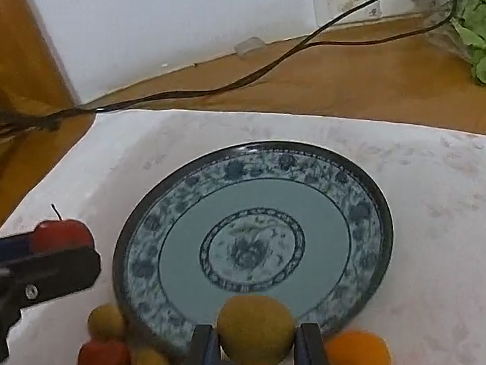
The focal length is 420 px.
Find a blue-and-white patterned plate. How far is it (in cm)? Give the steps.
Position in the image: (290, 222)
Endpoints: (113, 266), (391, 223)
Apparent size = √((391 - 113)² + (266 - 223)²) = 281 px
Actual size ≈ 17.4 cm
Depth = focal length · actual size / apparent size = 420 · 17.4 / 281 = 26.0 cm
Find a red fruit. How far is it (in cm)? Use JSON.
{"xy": [102, 359], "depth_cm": 20.0}
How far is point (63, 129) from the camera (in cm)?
46.3
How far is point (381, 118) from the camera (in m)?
0.345
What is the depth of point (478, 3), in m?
0.361
